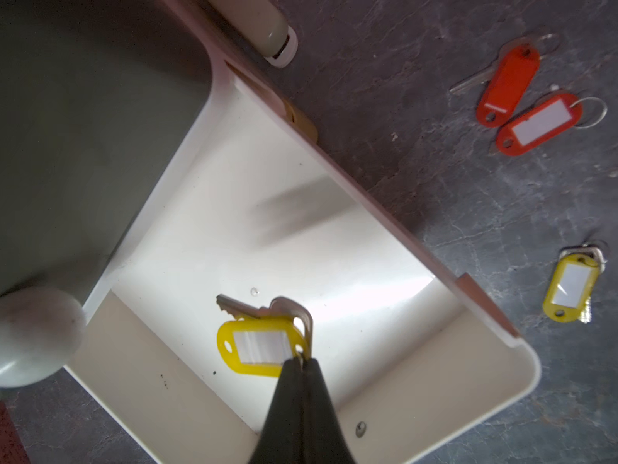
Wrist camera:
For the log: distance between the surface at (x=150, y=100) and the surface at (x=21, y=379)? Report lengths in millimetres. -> Roughly 89 mm
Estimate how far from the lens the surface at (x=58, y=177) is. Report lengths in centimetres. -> Roughly 6.4 cm
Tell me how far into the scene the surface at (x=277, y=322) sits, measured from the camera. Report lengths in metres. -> Roughly 0.097 m
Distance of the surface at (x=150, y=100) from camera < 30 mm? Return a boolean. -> False
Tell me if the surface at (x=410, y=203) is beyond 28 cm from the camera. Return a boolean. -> False
